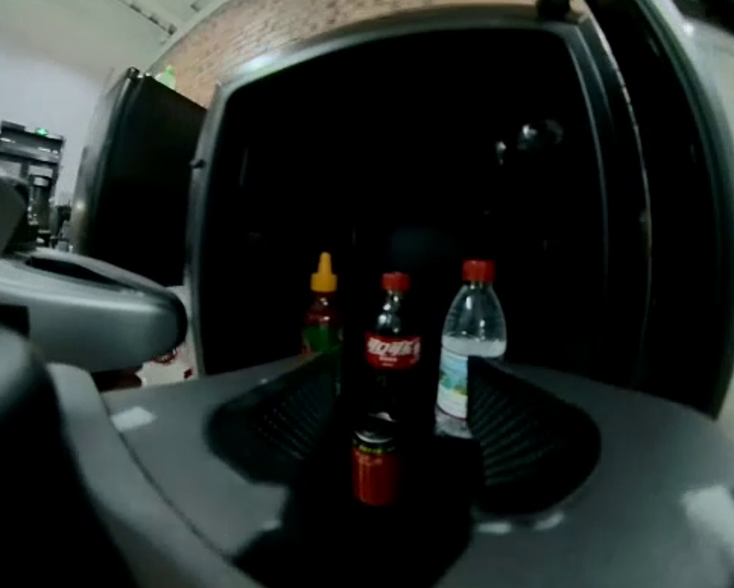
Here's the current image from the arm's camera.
the surface at [389, 365] distance from viewpoint (cm): 22.8
distance between the surface at [389, 365] and the surface at [473, 271] (cm): 12.2
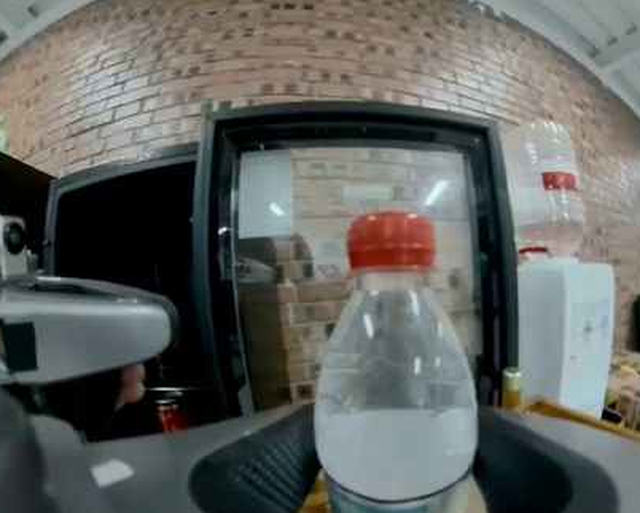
the surface at [306, 238] distance from viewpoint (cm): 29.2
distance between the surface at [432, 512] and the surface at [306, 238] (cm): 27.1
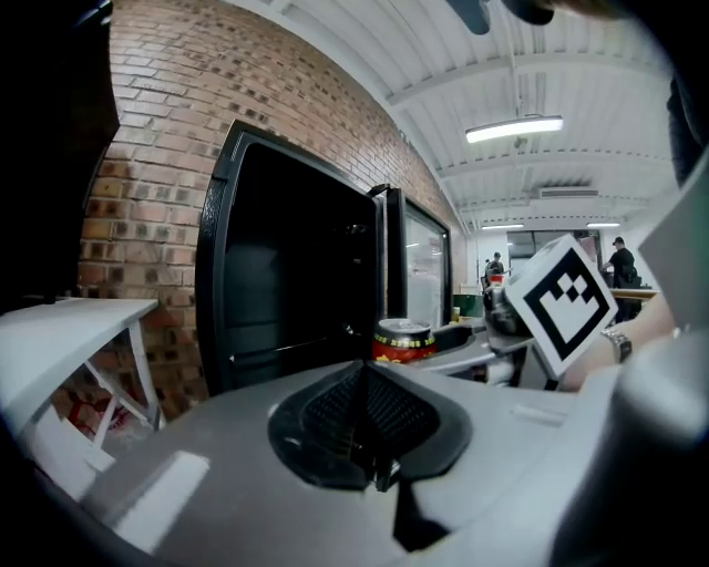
the surface at [236, 349] distance from viewpoint (cm): 42.3
distance between the surface at [435, 197] and the surface at [215, 197] (cm): 261.9
